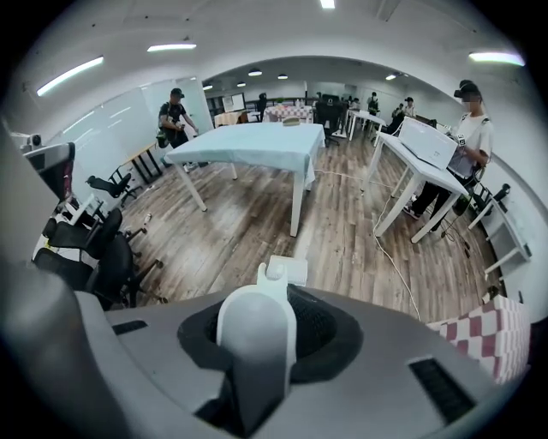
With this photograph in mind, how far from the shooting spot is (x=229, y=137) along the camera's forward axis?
854 mm

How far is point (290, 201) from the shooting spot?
1.45 meters

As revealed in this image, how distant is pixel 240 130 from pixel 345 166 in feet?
5.79

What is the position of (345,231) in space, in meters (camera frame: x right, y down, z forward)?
(0.682, 0.069, 1.142)

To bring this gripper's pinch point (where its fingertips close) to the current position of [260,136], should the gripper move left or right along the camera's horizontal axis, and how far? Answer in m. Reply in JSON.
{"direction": "left", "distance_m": 0.081}

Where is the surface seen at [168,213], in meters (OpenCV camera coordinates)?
(-1.439, -0.136, 1.478)

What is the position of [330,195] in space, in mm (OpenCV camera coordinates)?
(673, -335, 1463)

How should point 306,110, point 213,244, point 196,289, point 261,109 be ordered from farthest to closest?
point 261,109
point 306,110
point 213,244
point 196,289

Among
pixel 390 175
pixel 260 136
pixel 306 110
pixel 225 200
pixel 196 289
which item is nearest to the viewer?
pixel 260 136

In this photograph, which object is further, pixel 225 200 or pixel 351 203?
pixel 225 200

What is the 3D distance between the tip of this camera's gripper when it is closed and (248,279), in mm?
932

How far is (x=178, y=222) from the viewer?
53.53 inches

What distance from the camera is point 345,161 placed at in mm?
2026

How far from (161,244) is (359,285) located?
6.403ft

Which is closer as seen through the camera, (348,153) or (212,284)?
(212,284)

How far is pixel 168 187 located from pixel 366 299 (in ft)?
10.27

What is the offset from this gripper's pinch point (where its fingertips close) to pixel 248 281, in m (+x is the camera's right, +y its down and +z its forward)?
(-0.184, 0.385, 0.820)

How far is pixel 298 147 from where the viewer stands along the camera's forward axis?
59.7cm

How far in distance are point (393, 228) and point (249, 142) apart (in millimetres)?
1583

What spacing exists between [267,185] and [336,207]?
2.971 ft

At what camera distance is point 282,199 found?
1471mm

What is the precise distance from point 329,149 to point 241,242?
8.444 feet

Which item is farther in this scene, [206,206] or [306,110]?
[306,110]

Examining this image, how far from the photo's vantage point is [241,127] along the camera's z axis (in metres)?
1.09

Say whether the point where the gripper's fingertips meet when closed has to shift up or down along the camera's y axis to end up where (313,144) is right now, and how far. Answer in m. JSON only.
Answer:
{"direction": "up", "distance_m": 0.499}

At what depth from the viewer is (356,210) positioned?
1.29 metres

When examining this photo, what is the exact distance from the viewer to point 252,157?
25.89 inches
